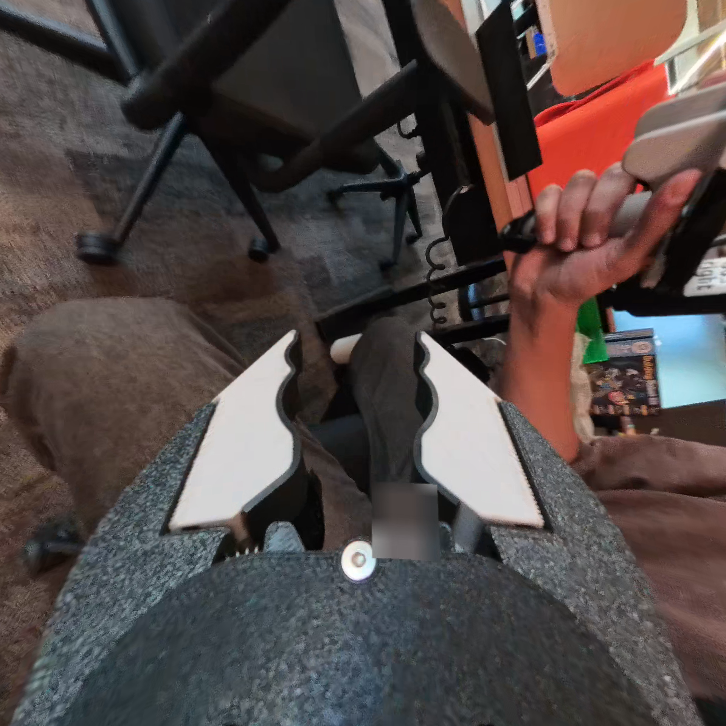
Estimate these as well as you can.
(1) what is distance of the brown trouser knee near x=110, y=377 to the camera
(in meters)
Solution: 0.218
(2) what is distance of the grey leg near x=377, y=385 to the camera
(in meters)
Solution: 0.455
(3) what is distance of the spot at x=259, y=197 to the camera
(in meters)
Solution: 0.976
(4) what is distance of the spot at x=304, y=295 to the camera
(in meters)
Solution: 1.066
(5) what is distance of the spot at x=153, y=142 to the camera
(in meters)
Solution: 0.753
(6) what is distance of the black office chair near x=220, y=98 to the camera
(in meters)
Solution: 0.387
